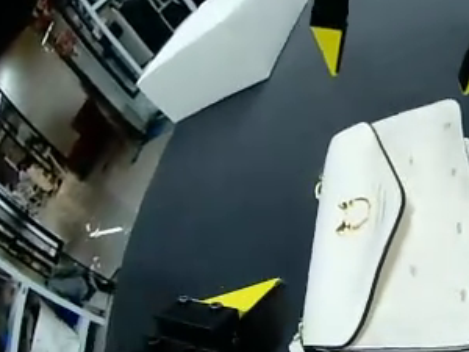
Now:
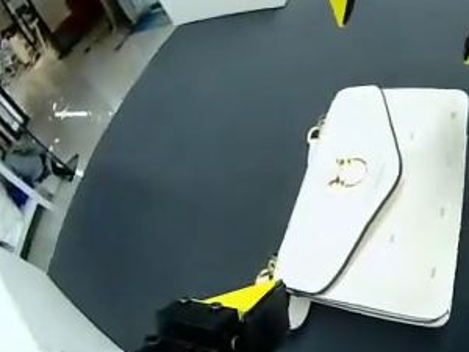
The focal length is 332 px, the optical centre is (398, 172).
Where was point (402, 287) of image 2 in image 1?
[433, 318]
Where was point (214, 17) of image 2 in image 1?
[210, 105]
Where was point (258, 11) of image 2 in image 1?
[247, 89]
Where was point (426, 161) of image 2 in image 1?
[430, 181]
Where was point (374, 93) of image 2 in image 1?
[363, 129]
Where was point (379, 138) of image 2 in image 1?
[376, 171]
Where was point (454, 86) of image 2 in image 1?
[442, 98]
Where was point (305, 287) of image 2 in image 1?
[333, 341]
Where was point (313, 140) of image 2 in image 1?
[320, 194]
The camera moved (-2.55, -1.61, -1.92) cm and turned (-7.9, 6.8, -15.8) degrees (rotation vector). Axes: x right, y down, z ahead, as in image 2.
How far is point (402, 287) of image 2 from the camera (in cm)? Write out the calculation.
Same point in image 1: (433, 318)
Lens distortion: too large to triangulate
Depth by eye ≈ 21.3 cm
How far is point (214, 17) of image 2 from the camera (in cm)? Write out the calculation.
Same point in image 1: (210, 105)
Lens distortion: too large to triangulate
Depth by eye ≈ 55.4 cm
